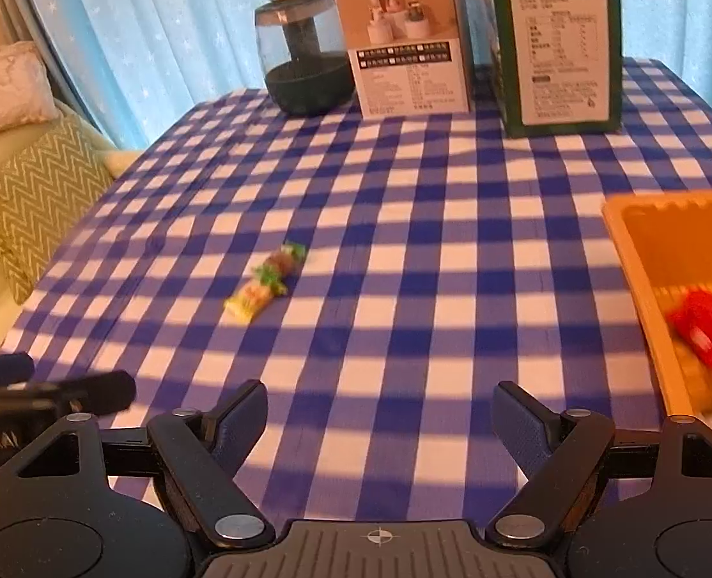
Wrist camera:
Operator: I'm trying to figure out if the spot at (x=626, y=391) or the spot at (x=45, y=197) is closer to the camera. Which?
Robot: spot at (x=626, y=391)
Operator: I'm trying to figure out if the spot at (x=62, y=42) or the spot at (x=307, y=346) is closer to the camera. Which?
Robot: spot at (x=307, y=346)
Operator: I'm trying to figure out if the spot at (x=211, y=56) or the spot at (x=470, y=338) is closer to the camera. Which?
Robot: spot at (x=470, y=338)
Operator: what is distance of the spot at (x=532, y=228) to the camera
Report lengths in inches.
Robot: 14.2
